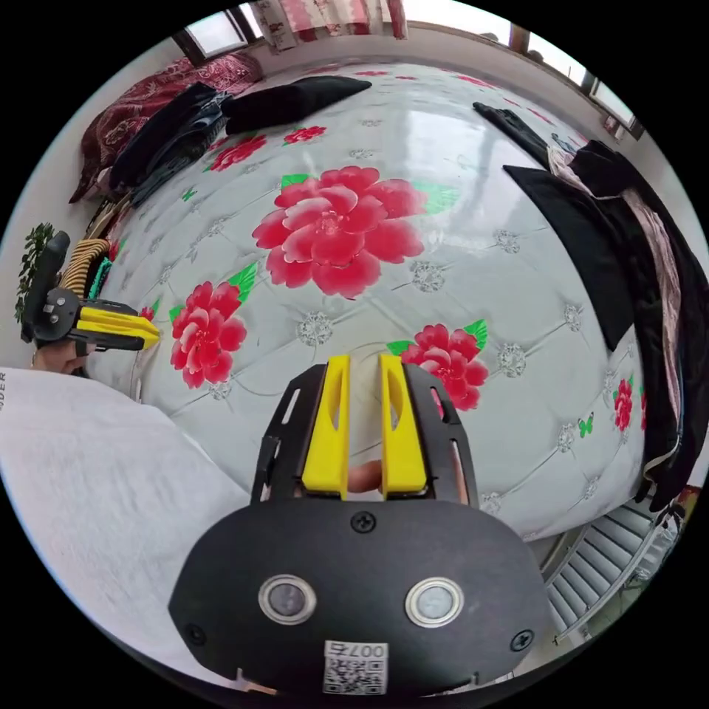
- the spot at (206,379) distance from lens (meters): 0.188
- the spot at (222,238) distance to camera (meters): 0.210
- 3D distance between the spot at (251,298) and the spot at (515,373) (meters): 0.265
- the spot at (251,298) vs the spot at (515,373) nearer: spot at (515,373)
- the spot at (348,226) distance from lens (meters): 0.188
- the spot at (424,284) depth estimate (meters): 0.172
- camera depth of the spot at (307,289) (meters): 0.184
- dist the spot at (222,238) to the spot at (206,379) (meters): 0.183
